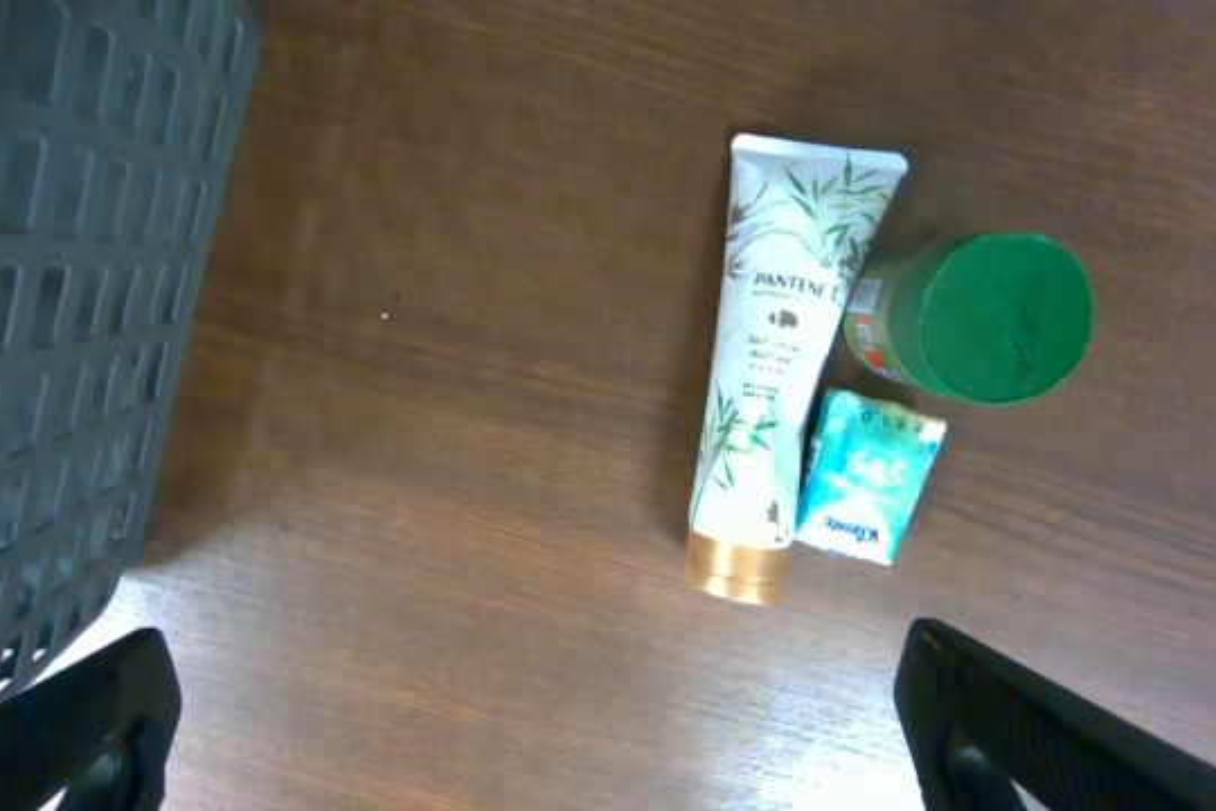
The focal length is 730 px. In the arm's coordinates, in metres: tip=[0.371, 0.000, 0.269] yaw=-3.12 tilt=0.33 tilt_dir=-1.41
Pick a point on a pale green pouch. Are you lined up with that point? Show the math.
Pale green pouch: at (879, 440)
Spot straight below the gripper: (566, 400)
Offset right in the image ≈ 0.145 m
Offset up in the image ≈ -0.011 m
Image right, in the arm's axes = (cos(yaw), sin(yaw)) = (cos(-3.12), sin(-3.12)) = (-1.000, -0.022)
Image up, in the arm's axes = (-sin(yaw), cos(yaw)) = (0.022, -1.000)
Move = offset right · image right + offset up · image up = 0.145 · (-1.000, -0.022) + (-0.011) · (0.022, -1.000) = (-0.145, 0.008) m
New position = tip + move = (0.371, 0.000) + (-0.145, 0.008) = (0.226, 0.008) m
Distance to move = √((-0.145)² + 0.008²) = 0.145 m
Lined up (within 0.02 m)? 0.145 ≥ 0.02, so no
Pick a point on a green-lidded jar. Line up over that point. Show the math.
Green-lidded jar: at (969, 323)
Spot straight below the gripper: (566, 400)
Offset right in the image ≈ 0.153 m
Offset up in the image ≈ 0.044 m
Image right, in the arm's axes = (cos(yaw), sin(yaw)) = (cos(-3.12), sin(-3.12)) = (-1.000, -0.022)
Image up, in the arm's axes = (-sin(yaw), cos(yaw)) = (0.022, -1.000)
Move = offset right · image right + offset up · image up = 0.153 · (-1.000, -0.022) + 0.044 · (0.022, -1.000) = (-0.152, -0.047) m
New position = tip + move = (0.371, 0.000) + (-0.152, -0.047) = (0.219, -0.047) m
Distance to move = √((-0.152)² + (-0.047)²) = 0.159 m
Lined up already (within 0.02 m)? 0.159 ≥ 0.02, so no
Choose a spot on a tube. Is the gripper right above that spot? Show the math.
Tube: at (814, 190)
Spot straight below the gripper: (566, 400)
Offset right in the image ≈ 0.109 m
Offset up in the image ≈ 0.101 m
Image right, in the arm's axes = (cos(yaw), sin(yaw)) = (cos(-3.12), sin(-3.12)) = (-1.000, -0.022)
Image up, in the arm's axes = (-sin(yaw), cos(yaw)) = (0.022, -1.000)
Move = offset right · image right + offset up · image up = 0.109 · (-1.000, -0.022) + 0.101 · (0.022, -1.000) = (-0.107, -0.103) m
New position = tip + move = (0.371, 0.000) + (-0.107, -0.103) = (0.264, -0.103) m
Distance to move = √((-0.107)² + (-0.103)²) = 0.149 m
Lined up (within 0.02 m)? 0.149 ≥ 0.02, so no
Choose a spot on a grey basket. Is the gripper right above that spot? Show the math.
Grey basket: at (32, 116)
Spot straight below the gripper: (566, 400)
Offset right in the image ≈ -0.144 m
Offset up in the image ≈ 0.097 m
Image right, in the arm's axes = (cos(yaw), sin(yaw)) = (cos(-3.12), sin(-3.12)) = (-1.000, -0.022)
Image up, in the arm's axes = (-sin(yaw), cos(yaw)) = (0.022, -1.000)
Move = offset right · image right + offset up · image up = -0.144 · (-1.000, -0.022) + 0.097 · (0.022, -1.000) = (0.146, -0.094) m
New position = tip + move = (0.371, 0.000) + (0.146, -0.094) = (0.517, -0.094) m
Distance to move = √(0.146² + (-0.094)²) = 0.174 m
Lined up (within 0.02 m)? 0.174 ≥ 0.02, so no
